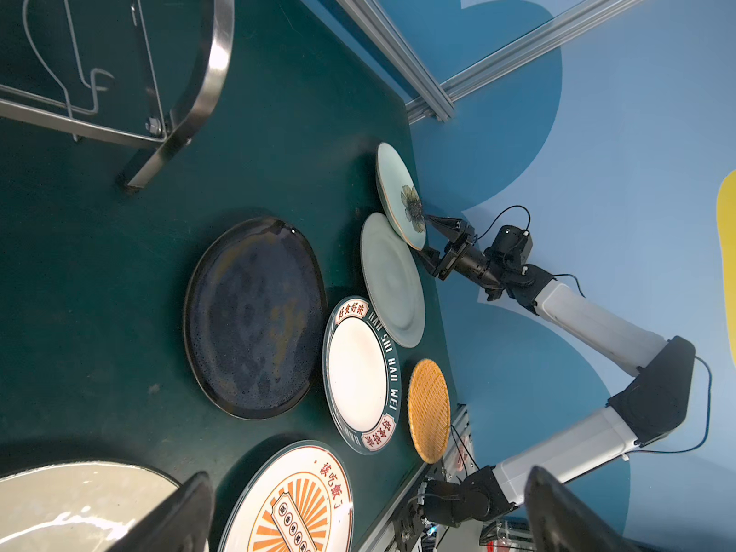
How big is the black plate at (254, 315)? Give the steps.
Actual size ~ 18.9 cm
Opposite edges: (239, 418), (268, 216)
Apparent size = sqrt((268 - 239)**2 + (418 - 216)**2) = 204 px
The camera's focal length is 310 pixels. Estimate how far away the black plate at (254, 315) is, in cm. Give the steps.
Depth = focal length * actual size / apparent size = 310 * 18.9 / 204 = 28.7 cm
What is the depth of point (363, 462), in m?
0.433
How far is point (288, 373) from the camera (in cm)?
33.1
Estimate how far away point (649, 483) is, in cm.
63.7
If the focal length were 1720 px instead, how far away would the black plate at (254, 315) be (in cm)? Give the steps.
Depth = focal length * actual size / apparent size = 1720 * 18.9 / 204 = 159.4 cm
